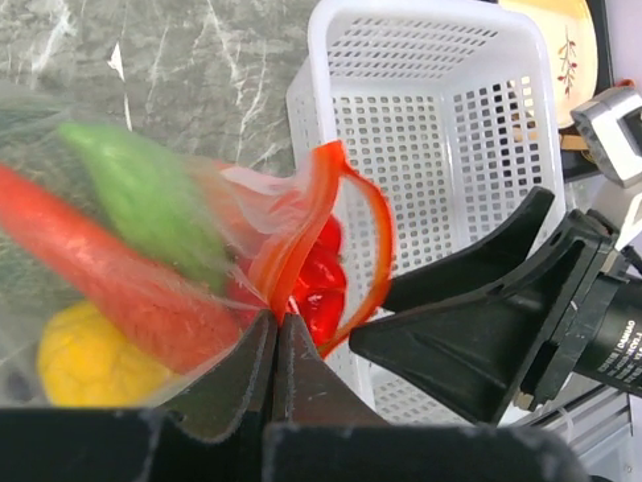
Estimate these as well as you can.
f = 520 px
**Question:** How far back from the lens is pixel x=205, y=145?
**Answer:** 40.8 cm

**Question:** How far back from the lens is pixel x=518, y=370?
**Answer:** 23.1 cm

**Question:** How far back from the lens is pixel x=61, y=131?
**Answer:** 34.0 cm

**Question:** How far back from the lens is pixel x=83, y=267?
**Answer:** 24.6 cm

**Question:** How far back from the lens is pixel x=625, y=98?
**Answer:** 23.3 cm

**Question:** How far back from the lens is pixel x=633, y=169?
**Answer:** 23.3 cm

